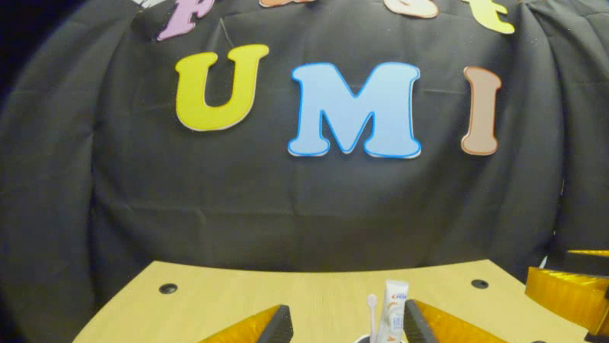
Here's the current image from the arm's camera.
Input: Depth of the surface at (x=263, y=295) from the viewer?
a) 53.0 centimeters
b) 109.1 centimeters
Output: a)
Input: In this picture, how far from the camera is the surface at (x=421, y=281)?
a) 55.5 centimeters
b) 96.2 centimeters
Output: a)
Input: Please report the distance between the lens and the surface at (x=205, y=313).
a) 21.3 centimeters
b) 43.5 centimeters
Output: b)
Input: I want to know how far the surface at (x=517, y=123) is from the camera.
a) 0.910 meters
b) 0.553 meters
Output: b)
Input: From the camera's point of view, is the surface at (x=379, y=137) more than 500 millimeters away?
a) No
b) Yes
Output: b)
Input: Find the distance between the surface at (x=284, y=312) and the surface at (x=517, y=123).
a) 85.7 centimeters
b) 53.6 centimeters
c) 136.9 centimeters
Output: a)
